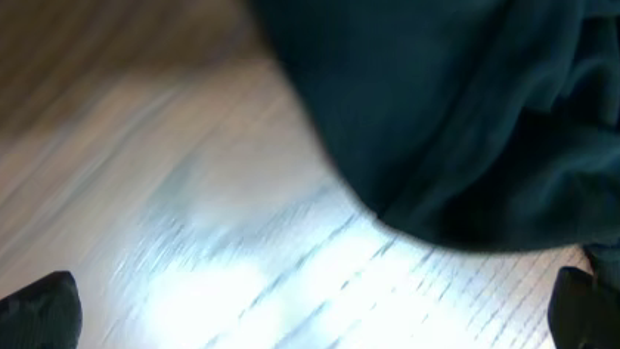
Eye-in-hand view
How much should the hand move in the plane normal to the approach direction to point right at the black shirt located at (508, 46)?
To line the gripper up with the black shirt located at (508, 46) in its own frame, it should move 2.8 in right and 1.1 in up.
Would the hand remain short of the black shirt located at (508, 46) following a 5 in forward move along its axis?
No
